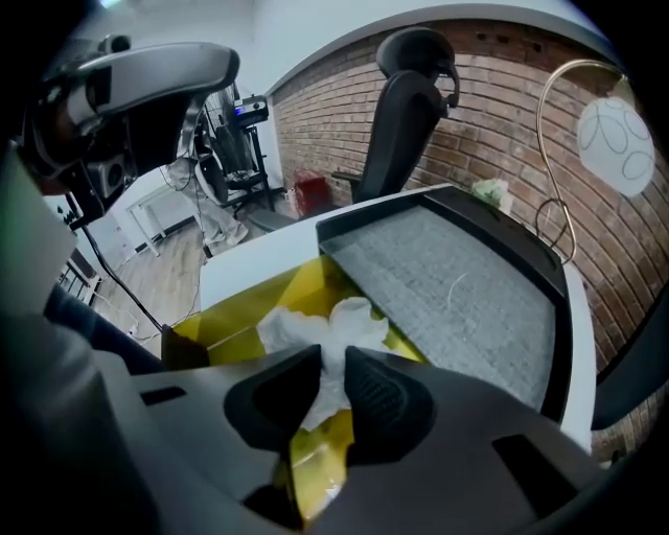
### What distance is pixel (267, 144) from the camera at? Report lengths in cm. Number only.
175.6

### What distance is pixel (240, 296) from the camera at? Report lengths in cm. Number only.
11.7

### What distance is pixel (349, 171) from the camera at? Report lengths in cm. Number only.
99.1

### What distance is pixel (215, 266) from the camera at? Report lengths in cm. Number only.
19.3

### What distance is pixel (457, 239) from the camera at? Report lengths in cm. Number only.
13.2

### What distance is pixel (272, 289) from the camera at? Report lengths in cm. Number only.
13.2

